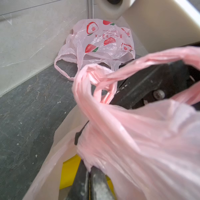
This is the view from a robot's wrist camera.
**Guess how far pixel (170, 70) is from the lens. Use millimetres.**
69 millimetres, roughly.

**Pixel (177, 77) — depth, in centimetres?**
I'd say 7.2 centimetres.

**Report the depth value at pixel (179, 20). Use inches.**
Looks like 3.0 inches.

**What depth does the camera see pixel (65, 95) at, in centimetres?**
Estimated at 41.6 centimetres.

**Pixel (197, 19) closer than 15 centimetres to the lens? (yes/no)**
yes

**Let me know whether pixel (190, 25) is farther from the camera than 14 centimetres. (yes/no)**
no

